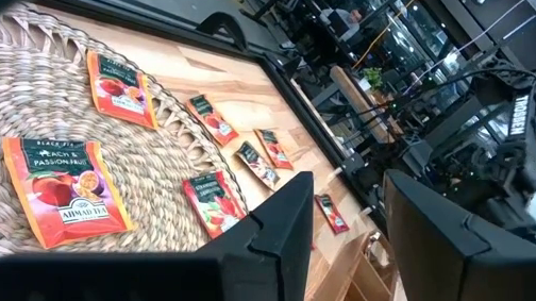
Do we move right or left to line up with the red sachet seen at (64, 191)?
left
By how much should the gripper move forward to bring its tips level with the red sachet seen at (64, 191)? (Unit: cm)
~9.5 cm
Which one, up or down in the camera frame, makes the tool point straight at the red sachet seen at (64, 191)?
down
